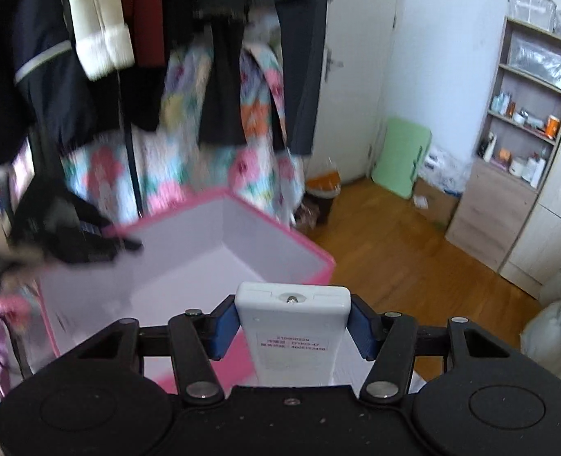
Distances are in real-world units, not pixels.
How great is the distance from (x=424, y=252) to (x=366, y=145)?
1.02 m

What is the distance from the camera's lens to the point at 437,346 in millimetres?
83

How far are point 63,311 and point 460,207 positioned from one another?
2004 millimetres

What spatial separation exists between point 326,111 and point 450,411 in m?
1.91

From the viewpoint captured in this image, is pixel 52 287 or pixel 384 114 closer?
pixel 52 287

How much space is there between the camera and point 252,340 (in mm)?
128

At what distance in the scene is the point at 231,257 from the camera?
1.557 ft

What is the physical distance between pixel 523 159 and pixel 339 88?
124.9cm

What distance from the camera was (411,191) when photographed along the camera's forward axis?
2210mm

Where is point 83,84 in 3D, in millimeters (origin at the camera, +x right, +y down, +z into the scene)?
(-367, -267, 434)

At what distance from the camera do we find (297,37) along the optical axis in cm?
82.3

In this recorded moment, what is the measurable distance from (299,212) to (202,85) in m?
0.91

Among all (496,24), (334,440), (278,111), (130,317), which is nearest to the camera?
(334,440)

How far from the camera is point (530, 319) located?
1.27m

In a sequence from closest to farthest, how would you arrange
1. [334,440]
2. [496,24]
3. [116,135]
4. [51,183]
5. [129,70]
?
[334,440] → [51,183] → [129,70] → [116,135] → [496,24]

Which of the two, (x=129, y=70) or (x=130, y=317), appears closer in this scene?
(x=130, y=317)

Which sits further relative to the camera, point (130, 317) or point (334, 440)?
point (130, 317)

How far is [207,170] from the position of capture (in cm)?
105.0

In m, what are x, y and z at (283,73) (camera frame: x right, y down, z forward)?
(0.005, -0.520, 0.934)

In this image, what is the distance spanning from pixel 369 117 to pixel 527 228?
4.510 feet

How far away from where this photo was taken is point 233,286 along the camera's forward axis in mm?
431

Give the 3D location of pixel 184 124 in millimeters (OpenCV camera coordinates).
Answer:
(-287, -307, 844)

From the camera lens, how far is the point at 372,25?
5.341 ft
